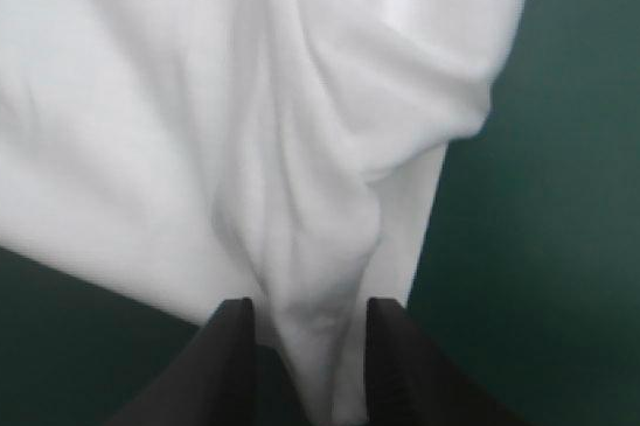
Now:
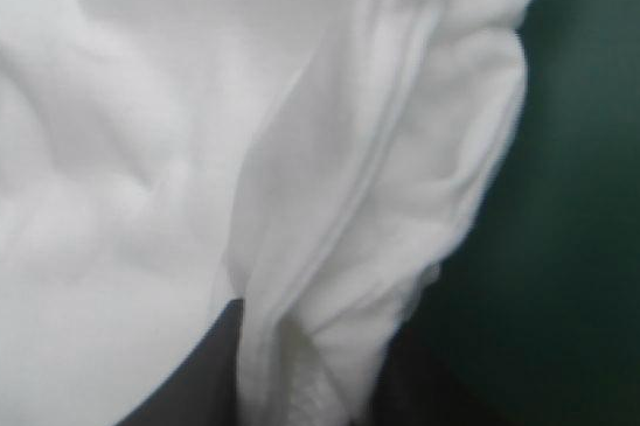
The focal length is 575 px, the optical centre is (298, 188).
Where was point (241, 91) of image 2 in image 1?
out of view
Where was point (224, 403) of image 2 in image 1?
on the gripper
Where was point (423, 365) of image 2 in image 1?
on the gripper
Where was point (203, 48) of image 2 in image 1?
out of view
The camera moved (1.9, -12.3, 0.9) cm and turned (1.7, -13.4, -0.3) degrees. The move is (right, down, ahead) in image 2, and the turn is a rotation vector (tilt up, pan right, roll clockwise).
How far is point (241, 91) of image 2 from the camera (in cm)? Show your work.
Match in image 1: out of view, so can't triangulate
Depth ≈ 15.2 cm
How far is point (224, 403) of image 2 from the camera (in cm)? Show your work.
Match in image 1: it moves with the camera, so can't triangulate
Depth ≈ 8.1 cm
